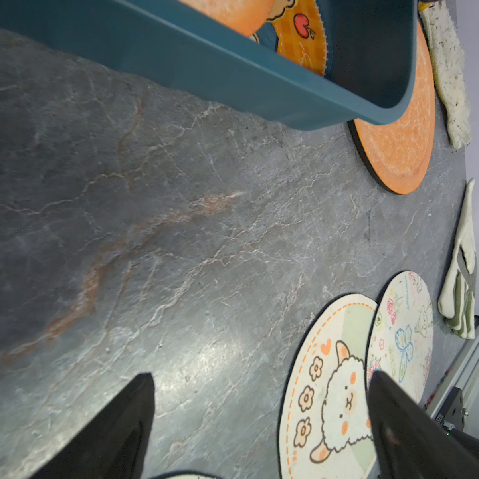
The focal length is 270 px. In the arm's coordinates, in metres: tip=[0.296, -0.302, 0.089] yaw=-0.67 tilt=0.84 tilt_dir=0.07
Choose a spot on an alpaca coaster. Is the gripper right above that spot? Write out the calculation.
Alpaca coaster: pixel (324, 426)
Where the gripper would land: (173, 340)
Error right in the image ≈ 0.133 m
Error up in the image ≈ -0.091 m
Image right, in the arm's axes = (cos(yaw), sin(yaw)) = (cos(-0.67), sin(-0.67)) = (0.784, -0.621)
Image up, in the arm's axes = (-sin(yaw), cos(yaw)) = (0.621, 0.784)
Move = error right × image right + error up × image up = 0.133 × (0.784, -0.621) + (-0.091) × (0.621, 0.784) = (0.048, -0.154) m
New position = tip + move = (0.296, -0.302) + (0.048, -0.154) = (0.344, -0.456) m
Distance to move = √(0.048² + (-0.154)²) = 0.161 m
Lined up (within 0.02 m)? 0.161 ≥ 0.02, so no
